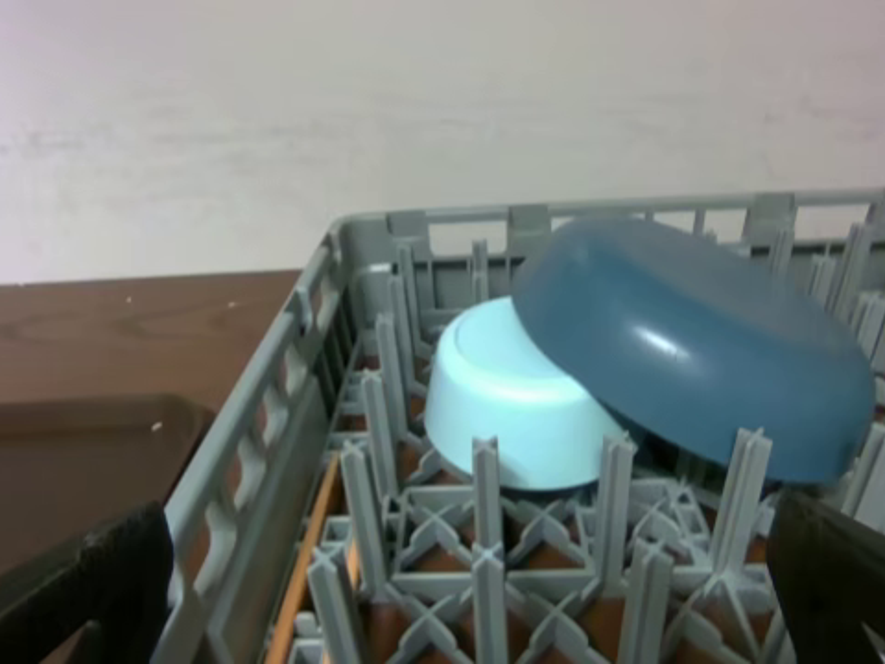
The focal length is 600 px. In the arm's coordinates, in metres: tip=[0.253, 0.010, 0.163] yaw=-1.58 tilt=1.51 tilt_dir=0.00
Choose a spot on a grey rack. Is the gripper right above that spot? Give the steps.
Grey rack: at (259, 443)
Going straight down, the gripper lands: below the picture
Error right in the picture ≈ -0.099 m
Error up in the picture ≈ 0.141 m
Picture right, in the arm's axes = (cos(yaw), sin(yaw)) = (cos(-1.58), sin(-1.58)) = (-0.009, -1.000)
Picture up, in the arm's axes = (-sin(yaw), cos(yaw)) = (1.000, -0.009)
Move = error right * picture right + error up * picture up = -0.099 * (-0.009, -1.000) + 0.141 * (1.000, -0.009) = (0.142, 0.098) m
Target = tip + move = (0.253, 0.010) + (0.142, 0.098) = (0.395, 0.108) m
Distance to move = sqrt(0.142^2 + 0.098^2) = 0.173 m
Lined up (within 0.02 m)? 0.173 >= 0.02, so no
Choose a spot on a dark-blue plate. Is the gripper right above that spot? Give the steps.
Dark-blue plate: at (690, 342)
Going straight down, the gripper lands: below the picture
Error right in the picture ≈ 0.091 m
Error up in the picture ≈ 0.153 m
Picture right, in the arm's axes = (cos(yaw), sin(yaw)) = (cos(-1.58), sin(-1.58)) = (-0.009, -1.000)
Picture up, in the arm's axes = (-sin(yaw), cos(yaw)) = (1.000, -0.009)
Move = error right * picture right + error up * picture up = 0.091 * (-0.009, -1.000) + 0.153 * (1.000, -0.009) = (0.152, -0.092) m
Target = tip + move = (0.253, 0.010) + (0.152, -0.092) = (0.405, -0.082) m
Distance to move = sqrt(0.152^2 + (-0.092)^2) = 0.178 m
Lined up (within 0.02 m)? 0.178 >= 0.02, so no
